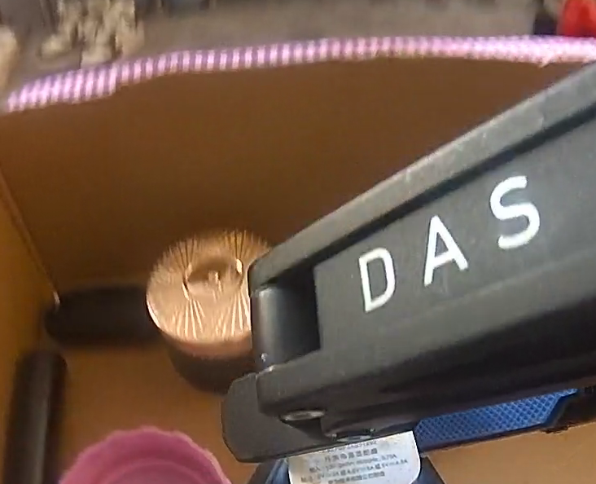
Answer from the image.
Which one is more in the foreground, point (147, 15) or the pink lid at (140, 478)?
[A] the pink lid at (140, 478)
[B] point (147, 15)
[A] the pink lid at (140, 478)

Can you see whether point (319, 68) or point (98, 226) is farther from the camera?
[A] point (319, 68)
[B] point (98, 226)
[B] point (98, 226)

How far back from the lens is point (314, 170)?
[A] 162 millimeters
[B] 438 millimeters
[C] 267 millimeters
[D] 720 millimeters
[C] 267 millimeters

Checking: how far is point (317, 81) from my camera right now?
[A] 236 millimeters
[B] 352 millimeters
[A] 236 millimeters

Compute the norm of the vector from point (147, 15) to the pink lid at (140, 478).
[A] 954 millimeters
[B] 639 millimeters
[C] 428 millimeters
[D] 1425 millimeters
[D] 1425 millimeters

